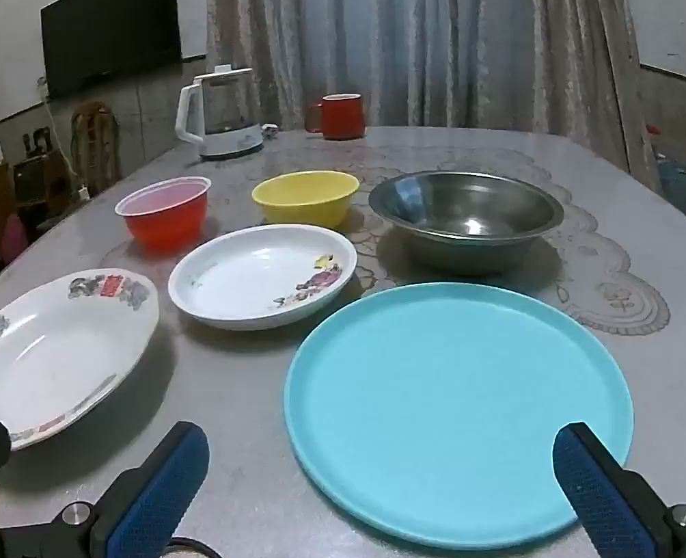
### Does the photo show a white kettle?
yes

### Point to a red bowl. (Use not visible if it's out of view.)
(x=163, y=219)

### Any red mug in view?
yes

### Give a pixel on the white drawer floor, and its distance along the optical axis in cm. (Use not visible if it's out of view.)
not visible

### How far is the flat teal plate at (x=457, y=410) from where the picture was taken? Reply in plain English. (Use not visible if it's out of view.)
22.1 cm from the camera.

